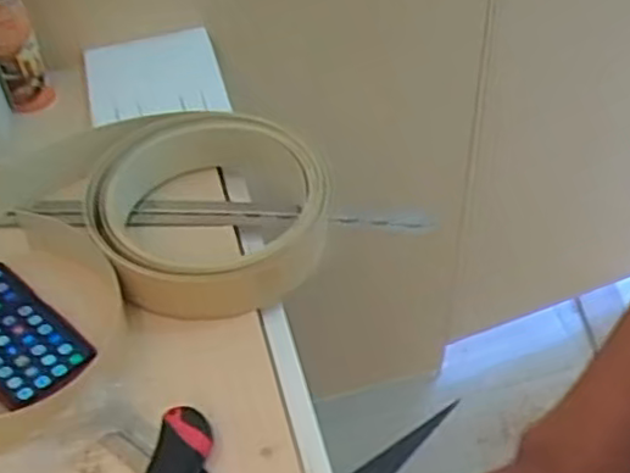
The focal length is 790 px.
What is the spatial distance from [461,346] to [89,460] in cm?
106.0

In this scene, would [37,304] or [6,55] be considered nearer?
[37,304]

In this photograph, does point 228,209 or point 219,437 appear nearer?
point 219,437

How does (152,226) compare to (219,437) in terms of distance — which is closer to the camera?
(219,437)

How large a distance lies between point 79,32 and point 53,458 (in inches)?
18.06

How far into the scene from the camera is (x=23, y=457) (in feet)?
1.90

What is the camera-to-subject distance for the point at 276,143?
2.508ft

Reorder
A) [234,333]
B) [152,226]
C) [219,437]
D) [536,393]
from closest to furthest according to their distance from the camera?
[219,437] → [234,333] → [152,226] → [536,393]

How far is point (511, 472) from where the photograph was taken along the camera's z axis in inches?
16.11

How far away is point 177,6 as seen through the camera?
2.399 ft

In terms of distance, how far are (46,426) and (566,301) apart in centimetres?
121.4

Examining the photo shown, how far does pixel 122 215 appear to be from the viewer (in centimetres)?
76.1

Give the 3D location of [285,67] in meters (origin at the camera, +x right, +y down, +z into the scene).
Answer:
(-0.031, -0.178, 0.838)

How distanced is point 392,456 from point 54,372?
0.95m

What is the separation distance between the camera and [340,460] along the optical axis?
56.42 inches

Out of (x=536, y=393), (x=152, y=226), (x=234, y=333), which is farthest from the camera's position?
(x=536, y=393)

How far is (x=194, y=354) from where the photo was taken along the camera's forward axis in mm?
642

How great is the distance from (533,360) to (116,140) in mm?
1051

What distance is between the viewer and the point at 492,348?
155.7cm

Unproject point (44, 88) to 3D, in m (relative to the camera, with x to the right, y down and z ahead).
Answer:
(-0.288, -0.157, 0.838)

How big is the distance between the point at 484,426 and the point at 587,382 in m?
1.07

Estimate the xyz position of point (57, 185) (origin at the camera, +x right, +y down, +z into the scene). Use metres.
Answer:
(-0.258, -0.051, 0.791)

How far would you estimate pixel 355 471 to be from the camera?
144.0cm
